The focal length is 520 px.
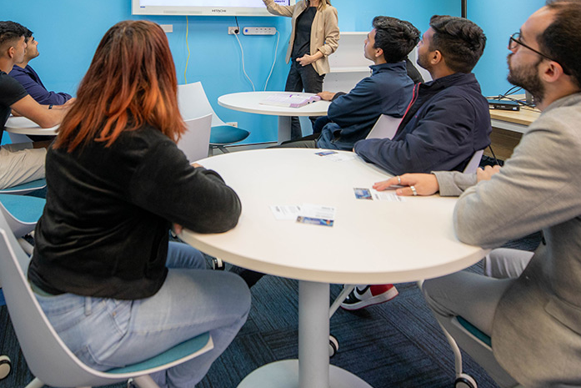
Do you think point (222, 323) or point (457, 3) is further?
point (457, 3)

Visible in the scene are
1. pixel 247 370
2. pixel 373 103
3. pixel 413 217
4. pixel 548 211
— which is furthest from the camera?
pixel 373 103

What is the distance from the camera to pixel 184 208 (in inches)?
42.9

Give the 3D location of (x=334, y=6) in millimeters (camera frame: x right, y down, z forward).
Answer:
(476, -2025, 5557)

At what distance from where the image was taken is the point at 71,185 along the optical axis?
1116 mm

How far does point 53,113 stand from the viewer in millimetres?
2659

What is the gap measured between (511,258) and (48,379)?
1.30 m

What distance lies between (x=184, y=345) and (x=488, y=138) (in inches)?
47.6

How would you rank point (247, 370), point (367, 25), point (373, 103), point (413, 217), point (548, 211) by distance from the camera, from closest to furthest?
1. point (548, 211)
2. point (413, 217)
3. point (247, 370)
4. point (373, 103)
5. point (367, 25)

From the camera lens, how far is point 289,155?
188 centimetres

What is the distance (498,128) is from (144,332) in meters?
2.75

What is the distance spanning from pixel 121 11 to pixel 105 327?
4305mm

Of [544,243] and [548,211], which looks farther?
[544,243]

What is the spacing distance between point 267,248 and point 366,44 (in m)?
1.85

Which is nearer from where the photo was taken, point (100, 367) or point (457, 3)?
point (100, 367)

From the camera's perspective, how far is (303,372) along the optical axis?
5.09ft

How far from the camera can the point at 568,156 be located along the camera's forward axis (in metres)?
1.03

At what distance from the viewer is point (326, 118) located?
319 centimetres

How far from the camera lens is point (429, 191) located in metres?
1.46

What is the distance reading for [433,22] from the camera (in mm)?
1944

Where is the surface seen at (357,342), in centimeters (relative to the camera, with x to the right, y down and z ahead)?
(26, 57, 208)

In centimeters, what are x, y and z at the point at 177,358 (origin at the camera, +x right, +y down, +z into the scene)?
(-25, 37, 119)

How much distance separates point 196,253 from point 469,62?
1.16 metres
